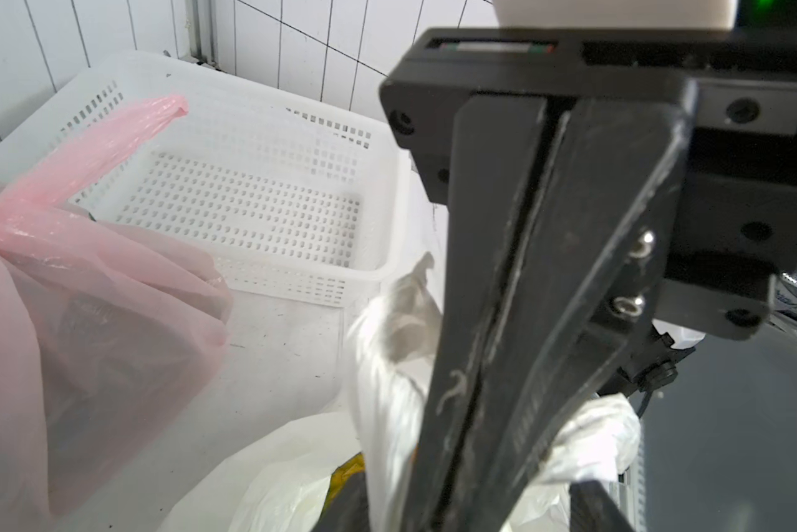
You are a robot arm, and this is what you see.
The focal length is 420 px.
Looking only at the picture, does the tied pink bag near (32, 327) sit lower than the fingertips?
No.
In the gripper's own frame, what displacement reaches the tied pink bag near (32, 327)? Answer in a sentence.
Move 23.5 centimetres to the left, 5.3 centimetres down and 12.6 centimetres forward.
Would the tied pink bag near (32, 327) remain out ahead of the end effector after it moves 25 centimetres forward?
no
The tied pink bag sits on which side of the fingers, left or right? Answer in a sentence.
It's left for the tied pink bag.
